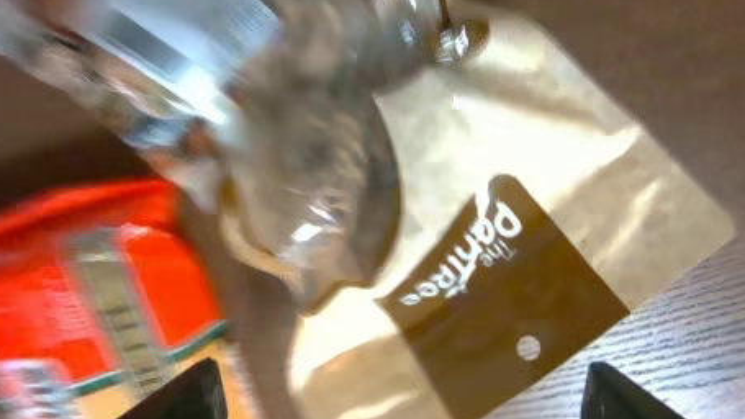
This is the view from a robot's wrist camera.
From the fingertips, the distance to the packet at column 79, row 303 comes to 14 centimeters.
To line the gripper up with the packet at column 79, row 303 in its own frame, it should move 11 centimeters left and 4 centimeters down.
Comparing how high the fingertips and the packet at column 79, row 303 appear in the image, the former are lower.
